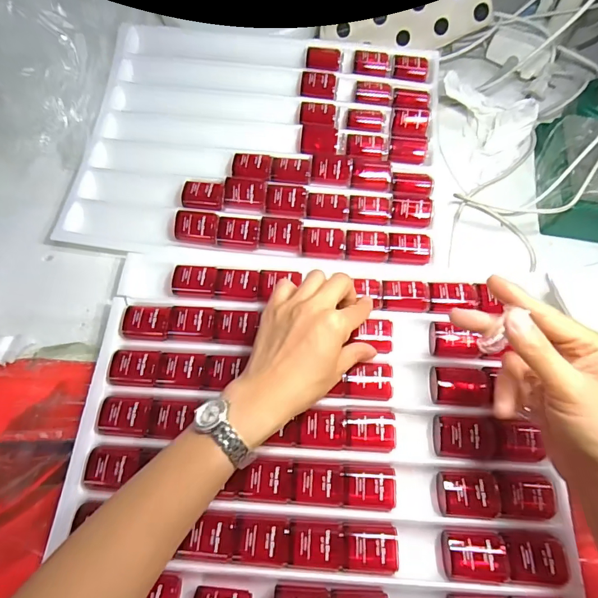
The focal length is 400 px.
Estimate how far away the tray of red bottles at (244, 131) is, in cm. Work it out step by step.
Endpoints: (71, 185), (432, 199)
True size ≈ 40.8 cm
Size in the image = √((432 - 71)² + (199 - 185)²) = 361 px
Depth = focal length × true size / size in the image = 400 × 40.8 / 361 = 45.2 cm
